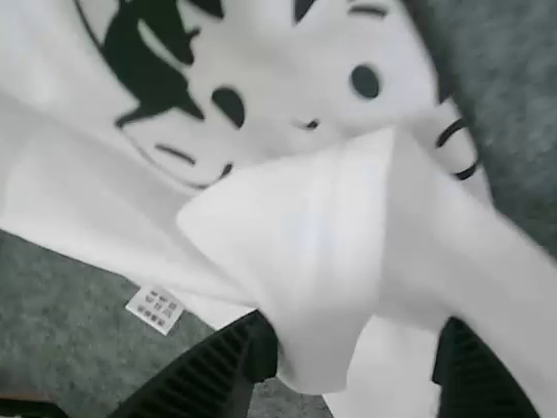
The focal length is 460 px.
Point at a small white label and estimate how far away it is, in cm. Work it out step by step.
Pixel: (152, 304)
Opposite edges: (136, 293), (176, 321)
Size in pixels = sqrt((176 - 136)^2 + (321 - 293)^2) = 49 px
Physical size ≈ 2.1 cm
Distance from the camera = focal length * physical size / size in pixels = 460 * 2.1 / 49 = 19.7 cm
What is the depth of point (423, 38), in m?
0.130
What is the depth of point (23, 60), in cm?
14.6
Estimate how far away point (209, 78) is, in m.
0.142
